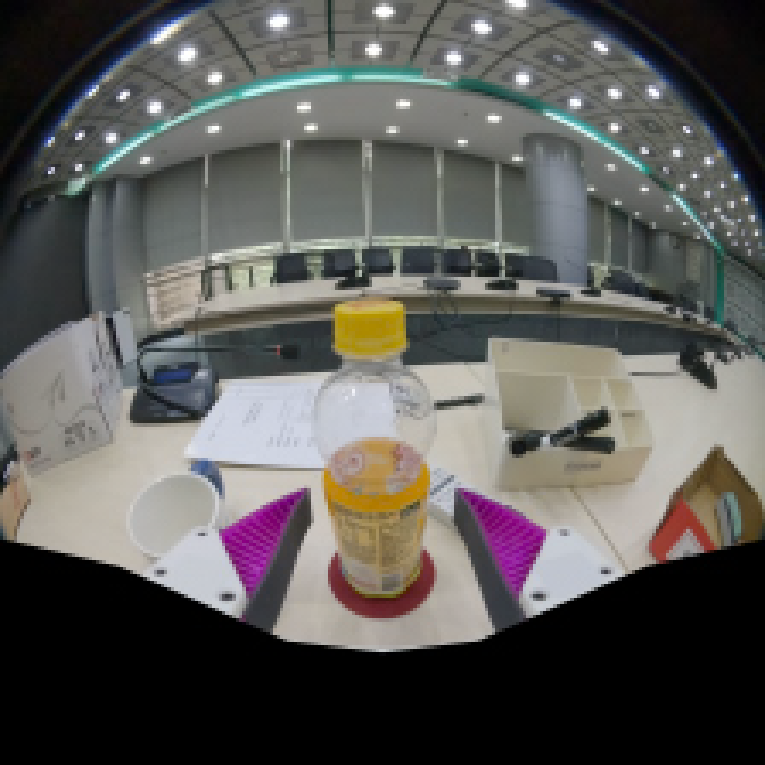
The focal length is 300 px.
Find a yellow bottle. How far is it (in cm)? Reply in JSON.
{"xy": [373, 421], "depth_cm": 12.3}
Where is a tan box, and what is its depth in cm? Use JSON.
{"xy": [531, 387], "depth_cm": 33.8}
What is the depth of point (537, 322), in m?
1.824
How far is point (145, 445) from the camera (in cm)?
35.6
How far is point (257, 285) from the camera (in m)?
4.446
